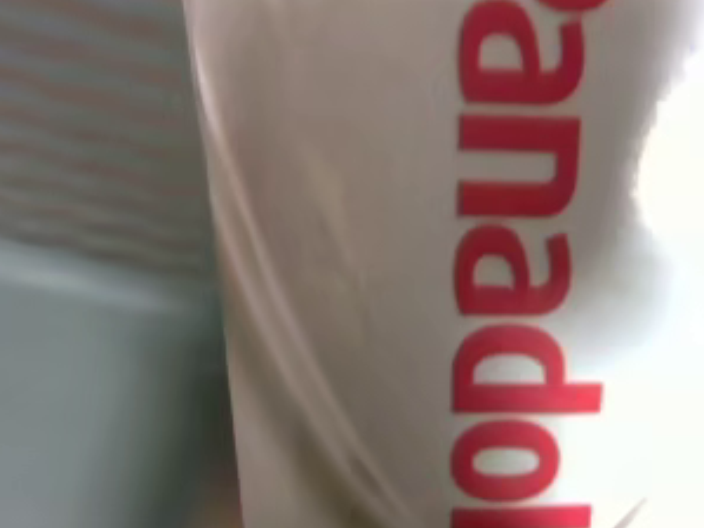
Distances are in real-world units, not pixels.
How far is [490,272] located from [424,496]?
0.065ft

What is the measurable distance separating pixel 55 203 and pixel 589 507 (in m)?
0.474

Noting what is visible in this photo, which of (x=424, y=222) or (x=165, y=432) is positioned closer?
(x=424, y=222)

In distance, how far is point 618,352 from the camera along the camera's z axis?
6.0cm

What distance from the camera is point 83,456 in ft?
1.332

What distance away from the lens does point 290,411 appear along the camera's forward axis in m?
0.066

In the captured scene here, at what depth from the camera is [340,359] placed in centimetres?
6.3

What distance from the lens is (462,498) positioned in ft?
0.206

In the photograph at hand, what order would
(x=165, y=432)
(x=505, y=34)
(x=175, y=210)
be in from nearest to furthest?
(x=505, y=34) → (x=165, y=432) → (x=175, y=210)

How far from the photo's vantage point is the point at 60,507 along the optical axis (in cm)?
39.3

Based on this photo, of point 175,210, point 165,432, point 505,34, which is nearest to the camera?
point 505,34

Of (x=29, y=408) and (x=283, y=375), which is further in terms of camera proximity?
(x=29, y=408)

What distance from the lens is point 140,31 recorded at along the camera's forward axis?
0.584 m

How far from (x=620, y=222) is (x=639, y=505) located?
2.5 centimetres

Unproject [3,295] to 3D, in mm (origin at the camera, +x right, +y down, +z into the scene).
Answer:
(-179, 18, 445)

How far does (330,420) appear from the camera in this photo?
2.54 inches

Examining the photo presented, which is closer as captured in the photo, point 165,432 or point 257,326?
point 257,326

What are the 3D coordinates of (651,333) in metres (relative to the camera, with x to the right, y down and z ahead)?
(0.024, 0.006, 0.060)

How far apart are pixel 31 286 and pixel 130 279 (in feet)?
0.158

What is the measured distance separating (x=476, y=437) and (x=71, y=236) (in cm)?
43.9

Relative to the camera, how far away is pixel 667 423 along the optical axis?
6.1 centimetres

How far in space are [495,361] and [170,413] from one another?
38.2cm

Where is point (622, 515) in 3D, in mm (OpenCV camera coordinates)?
(23, 22, 62)
